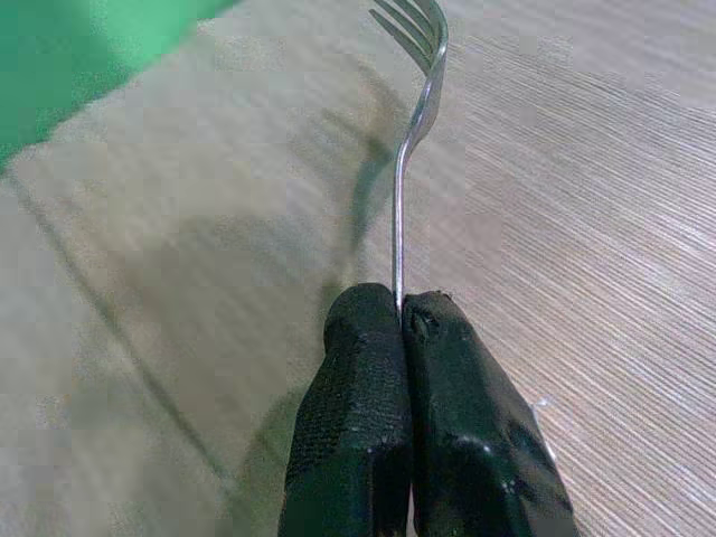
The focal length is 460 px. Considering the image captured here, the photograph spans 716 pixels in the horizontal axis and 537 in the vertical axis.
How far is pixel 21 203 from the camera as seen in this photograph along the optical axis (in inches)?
7.65

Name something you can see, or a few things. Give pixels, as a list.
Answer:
- silver fork (427, 109)

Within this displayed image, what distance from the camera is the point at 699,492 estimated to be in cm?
10.7

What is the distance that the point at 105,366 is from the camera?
15.6 centimetres

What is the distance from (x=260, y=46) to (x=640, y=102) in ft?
0.532

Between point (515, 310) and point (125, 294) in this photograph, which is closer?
point (515, 310)

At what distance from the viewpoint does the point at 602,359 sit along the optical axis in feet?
0.408

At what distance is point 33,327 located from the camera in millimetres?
169

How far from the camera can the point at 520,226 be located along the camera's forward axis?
0.483 ft

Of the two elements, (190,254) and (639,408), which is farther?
(190,254)

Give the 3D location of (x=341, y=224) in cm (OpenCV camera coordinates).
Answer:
(-0.7, -1.5, 16.2)

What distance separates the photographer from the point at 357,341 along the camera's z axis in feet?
0.242

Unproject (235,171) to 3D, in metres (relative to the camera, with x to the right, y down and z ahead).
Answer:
(-0.050, -0.039, 0.183)

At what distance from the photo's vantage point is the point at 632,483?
11.0 cm

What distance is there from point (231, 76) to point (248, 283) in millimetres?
107

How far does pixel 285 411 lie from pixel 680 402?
0.107 meters

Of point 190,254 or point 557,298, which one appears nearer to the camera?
point 557,298

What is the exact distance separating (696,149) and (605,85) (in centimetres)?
3.9
